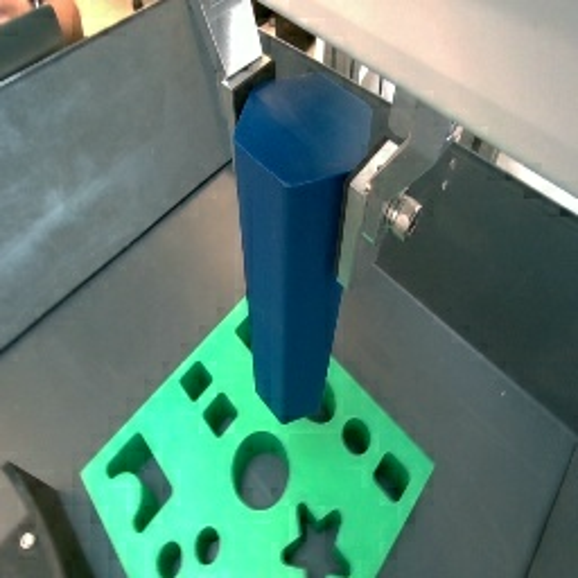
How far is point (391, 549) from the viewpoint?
33.1 centimetres

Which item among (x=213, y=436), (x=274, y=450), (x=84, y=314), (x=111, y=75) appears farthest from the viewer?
(x=111, y=75)

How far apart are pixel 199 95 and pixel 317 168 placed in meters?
0.512

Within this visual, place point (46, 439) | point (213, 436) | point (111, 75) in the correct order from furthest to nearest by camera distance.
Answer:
point (111, 75)
point (46, 439)
point (213, 436)

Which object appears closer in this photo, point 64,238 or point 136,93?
point 64,238

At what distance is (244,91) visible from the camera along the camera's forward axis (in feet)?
0.456

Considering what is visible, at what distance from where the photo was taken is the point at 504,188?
1.043ft

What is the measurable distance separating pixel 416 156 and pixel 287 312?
7.5 centimetres

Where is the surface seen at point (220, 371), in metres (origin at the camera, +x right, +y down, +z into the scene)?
(-0.065, 0.065, 0.367)

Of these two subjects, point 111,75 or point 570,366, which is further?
point 111,75

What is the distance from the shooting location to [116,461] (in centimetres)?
33.8

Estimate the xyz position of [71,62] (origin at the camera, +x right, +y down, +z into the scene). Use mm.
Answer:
(-287, -231, 474)

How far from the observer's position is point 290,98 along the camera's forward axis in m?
0.137

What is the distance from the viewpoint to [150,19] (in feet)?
1.727

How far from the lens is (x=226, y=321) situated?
39.4cm

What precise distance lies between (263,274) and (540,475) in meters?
0.369

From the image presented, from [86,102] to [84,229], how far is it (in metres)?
0.132

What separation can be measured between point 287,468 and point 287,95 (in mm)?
290

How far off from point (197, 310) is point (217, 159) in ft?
0.720

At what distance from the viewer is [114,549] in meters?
0.340

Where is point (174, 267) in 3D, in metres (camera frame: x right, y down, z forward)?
(-0.152, -0.023, 0.498)

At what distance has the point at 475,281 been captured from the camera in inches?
15.02

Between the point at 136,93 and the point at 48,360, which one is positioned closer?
the point at 48,360
